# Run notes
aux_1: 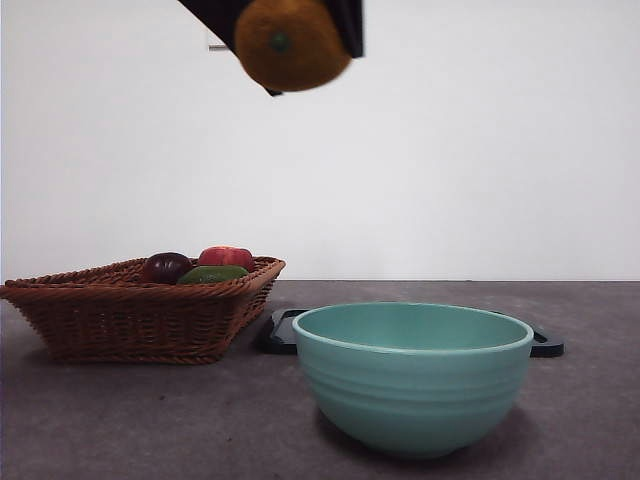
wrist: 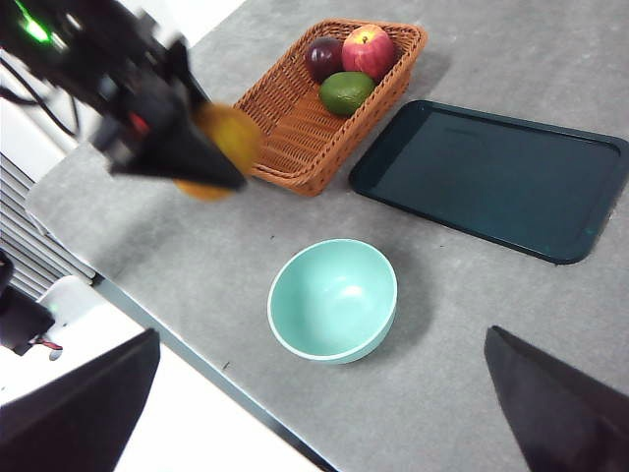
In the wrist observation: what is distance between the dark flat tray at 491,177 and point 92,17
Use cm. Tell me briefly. Straight line: 38.8 cm.
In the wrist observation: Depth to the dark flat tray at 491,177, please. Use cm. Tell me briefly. Approximately 47.6 cm.
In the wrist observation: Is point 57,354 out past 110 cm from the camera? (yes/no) No.
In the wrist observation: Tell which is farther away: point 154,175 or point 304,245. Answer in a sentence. My answer is point 304,245.
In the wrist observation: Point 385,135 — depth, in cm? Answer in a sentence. It's 56.4 cm away.
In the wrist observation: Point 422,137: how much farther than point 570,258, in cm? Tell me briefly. About 14.8 cm further away.
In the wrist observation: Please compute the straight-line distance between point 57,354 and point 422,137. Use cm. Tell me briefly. Best guess: 50.4 cm.
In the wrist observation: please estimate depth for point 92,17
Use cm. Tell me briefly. Looks like 27.6 cm.
